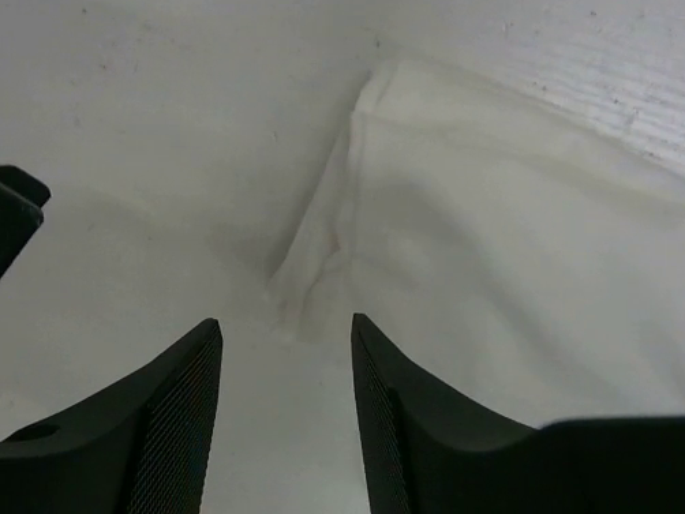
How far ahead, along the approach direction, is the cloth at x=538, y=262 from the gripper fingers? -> About 38 millimeters, forward only.
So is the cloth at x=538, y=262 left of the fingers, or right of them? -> The answer is right.
